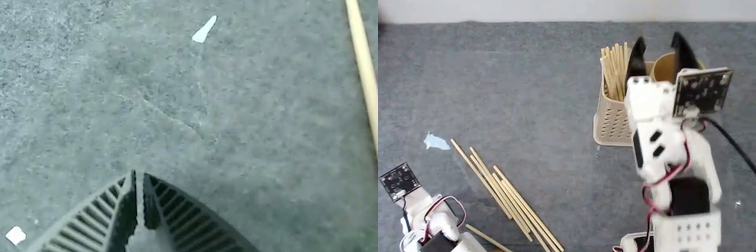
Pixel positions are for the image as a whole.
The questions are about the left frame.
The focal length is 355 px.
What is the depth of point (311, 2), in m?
0.17
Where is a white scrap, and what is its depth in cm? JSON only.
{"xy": [203, 29], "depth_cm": 16.7}
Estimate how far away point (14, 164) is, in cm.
15.4
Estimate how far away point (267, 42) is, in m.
0.16
